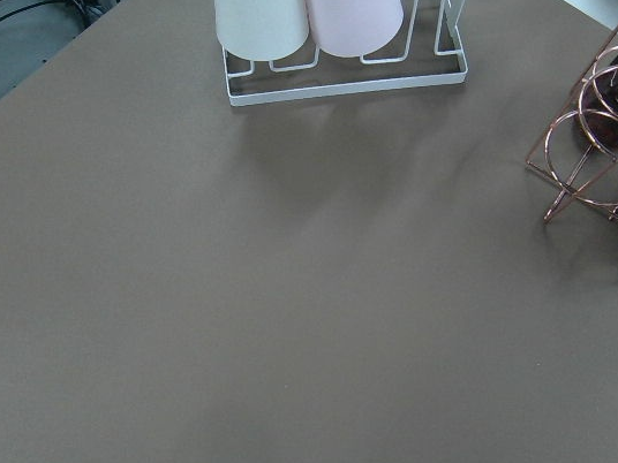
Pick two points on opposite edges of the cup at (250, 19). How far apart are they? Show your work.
Actual size ≈ 6.9 cm
Edge pixels: (216, 19), (307, 19)
Size in the image = 307 − 216 = 91 px
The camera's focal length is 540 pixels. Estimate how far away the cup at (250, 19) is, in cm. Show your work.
Depth = focal length × actual size / size in the image = 540 × 6.9 / 91 = 40.9 cm
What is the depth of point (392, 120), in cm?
49.7
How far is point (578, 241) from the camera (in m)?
0.462
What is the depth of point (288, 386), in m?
0.418
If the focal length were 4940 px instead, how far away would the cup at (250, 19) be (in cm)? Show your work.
Depth = focal length × actual size / size in the image = 4940 × 6.9 / 91 = 374.6 cm
